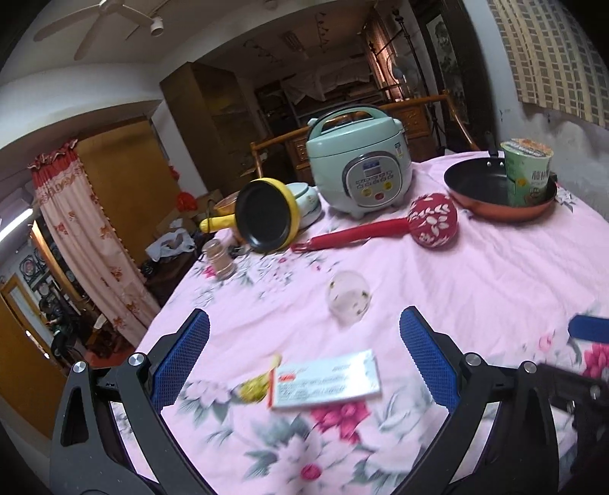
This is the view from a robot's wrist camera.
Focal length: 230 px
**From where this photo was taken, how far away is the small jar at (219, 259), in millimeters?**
~460 mm

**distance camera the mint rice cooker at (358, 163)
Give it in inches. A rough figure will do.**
~15 in

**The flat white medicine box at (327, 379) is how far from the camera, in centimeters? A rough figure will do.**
~19 cm

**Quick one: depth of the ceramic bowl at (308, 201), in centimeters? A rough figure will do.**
~50 cm

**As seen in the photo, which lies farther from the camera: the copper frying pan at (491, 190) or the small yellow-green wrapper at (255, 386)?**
the copper frying pan

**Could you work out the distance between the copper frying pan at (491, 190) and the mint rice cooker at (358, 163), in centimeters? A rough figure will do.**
~30 cm

